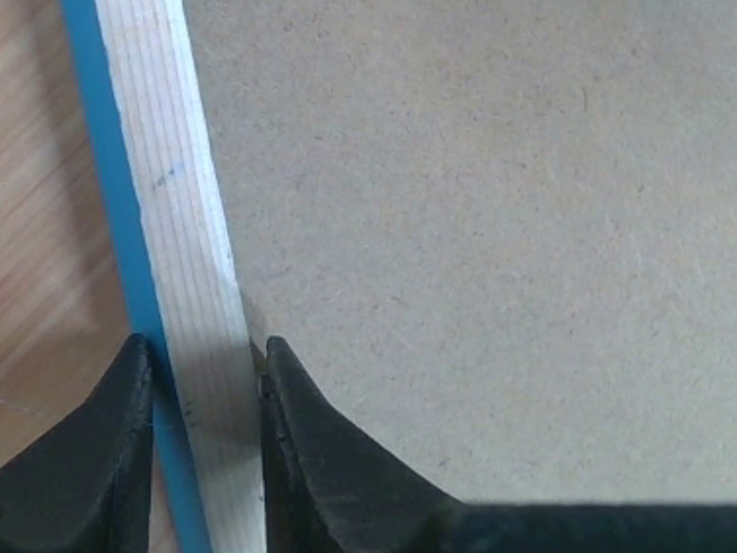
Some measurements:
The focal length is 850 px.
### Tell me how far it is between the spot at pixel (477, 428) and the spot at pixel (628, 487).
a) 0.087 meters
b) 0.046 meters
b

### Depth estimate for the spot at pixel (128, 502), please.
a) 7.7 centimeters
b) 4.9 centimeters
a

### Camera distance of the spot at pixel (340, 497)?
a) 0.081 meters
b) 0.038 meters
a

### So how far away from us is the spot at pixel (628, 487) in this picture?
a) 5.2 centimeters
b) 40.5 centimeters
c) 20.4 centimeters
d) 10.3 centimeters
c

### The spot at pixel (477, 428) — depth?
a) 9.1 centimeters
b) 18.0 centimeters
b

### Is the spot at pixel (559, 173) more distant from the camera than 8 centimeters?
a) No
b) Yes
b

